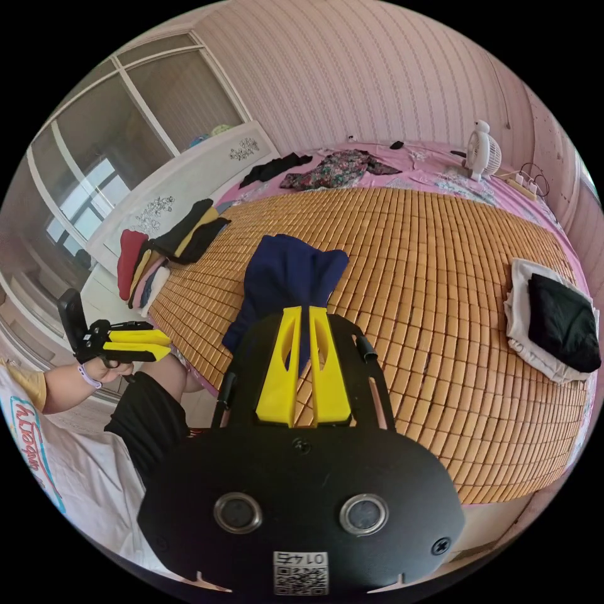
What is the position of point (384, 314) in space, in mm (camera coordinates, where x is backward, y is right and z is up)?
(-301, 144, -10)

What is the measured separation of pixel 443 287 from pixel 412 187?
0.479 metres

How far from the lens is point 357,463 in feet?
0.126

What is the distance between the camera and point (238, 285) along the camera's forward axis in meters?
0.488

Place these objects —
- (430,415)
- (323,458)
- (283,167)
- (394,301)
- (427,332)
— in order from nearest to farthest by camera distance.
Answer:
(323,458)
(430,415)
(427,332)
(394,301)
(283,167)

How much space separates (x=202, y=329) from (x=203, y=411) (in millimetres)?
873

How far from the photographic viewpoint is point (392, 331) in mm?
280

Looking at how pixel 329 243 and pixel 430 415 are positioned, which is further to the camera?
pixel 329 243

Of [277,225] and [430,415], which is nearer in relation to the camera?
[430,415]

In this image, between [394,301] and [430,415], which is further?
[394,301]

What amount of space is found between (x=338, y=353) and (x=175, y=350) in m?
0.598

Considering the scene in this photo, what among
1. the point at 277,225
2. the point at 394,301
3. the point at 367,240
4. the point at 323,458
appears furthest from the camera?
the point at 277,225

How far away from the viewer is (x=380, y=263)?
36.2cm

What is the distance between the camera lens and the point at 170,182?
81.6 centimetres

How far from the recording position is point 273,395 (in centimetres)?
6.5

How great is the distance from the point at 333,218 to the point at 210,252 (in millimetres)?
545

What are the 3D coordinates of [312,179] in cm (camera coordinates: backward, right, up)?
(-66.5, 3.5, 57.8)

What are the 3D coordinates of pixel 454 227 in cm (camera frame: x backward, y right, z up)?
(-33.9, 40.2, 21.9)

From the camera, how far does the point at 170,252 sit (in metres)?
0.623

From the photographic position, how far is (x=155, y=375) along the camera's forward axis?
401mm

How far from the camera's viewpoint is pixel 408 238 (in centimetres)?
37.1

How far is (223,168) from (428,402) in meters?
1.763

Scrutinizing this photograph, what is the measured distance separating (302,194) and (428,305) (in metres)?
0.707
